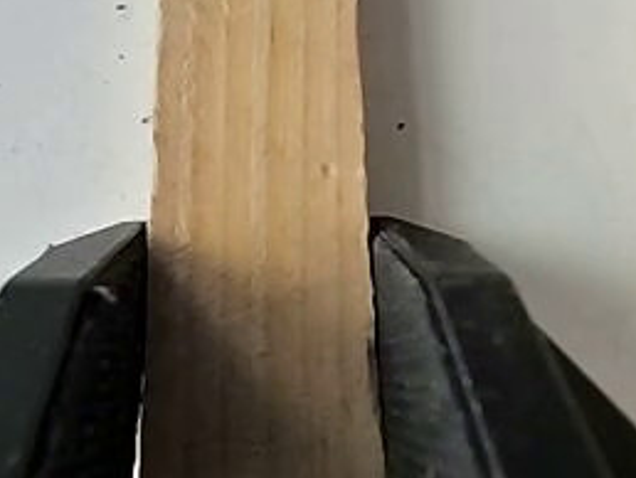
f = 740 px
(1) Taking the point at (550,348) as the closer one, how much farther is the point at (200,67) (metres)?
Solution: 0.028
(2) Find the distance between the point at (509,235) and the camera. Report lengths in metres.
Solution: 0.113
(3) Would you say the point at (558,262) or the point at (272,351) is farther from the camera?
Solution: point at (558,262)
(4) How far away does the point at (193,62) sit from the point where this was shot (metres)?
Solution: 0.097
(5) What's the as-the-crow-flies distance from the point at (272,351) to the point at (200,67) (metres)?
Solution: 0.038
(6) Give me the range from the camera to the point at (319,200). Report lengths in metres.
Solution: 0.093
